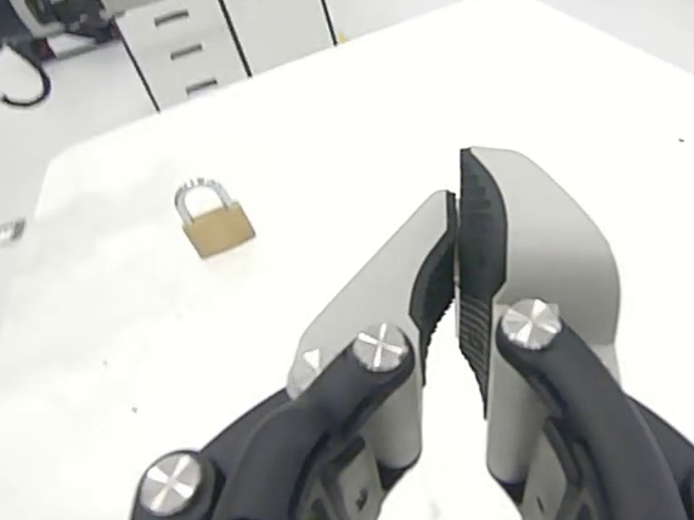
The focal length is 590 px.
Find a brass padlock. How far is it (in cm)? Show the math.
Location: (220, 227)
Opposite edges: (184, 228), (236, 202)
Span in pixels = √((236 − 184)² + (228 − 202)²) = 58 px
Actual span ≈ 4.5 cm
Depth = focal length × actual span / span in pixels = 590 × 4.5 / 58 = 45.8 cm
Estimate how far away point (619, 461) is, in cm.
7.0
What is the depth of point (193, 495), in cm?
6.8
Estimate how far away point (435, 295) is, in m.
0.110
